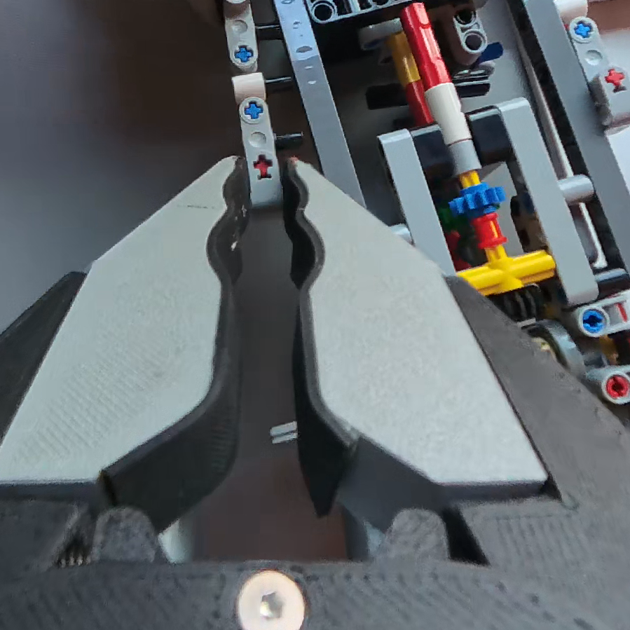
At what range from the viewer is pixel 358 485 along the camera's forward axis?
7.6 centimetres

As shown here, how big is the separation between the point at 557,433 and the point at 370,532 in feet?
0.400

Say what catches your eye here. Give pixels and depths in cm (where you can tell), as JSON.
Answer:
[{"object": "thin light-grey link", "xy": [258, 153], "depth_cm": 13.8}, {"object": "brick-built chassis", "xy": [469, 101]}]

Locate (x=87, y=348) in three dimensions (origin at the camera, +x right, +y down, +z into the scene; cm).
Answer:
(-3.3, 0.4, 8.0)

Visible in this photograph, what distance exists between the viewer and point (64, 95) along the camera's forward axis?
17.0cm

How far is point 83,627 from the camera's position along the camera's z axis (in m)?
0.052

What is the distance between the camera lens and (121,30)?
17.4 cm

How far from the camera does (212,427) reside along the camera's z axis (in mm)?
74

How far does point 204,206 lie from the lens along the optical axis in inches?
4.30

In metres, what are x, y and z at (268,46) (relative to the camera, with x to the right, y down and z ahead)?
(-0.016, -0.089, 0.171)

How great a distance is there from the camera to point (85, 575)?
0.181 ft

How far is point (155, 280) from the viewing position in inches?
3.64
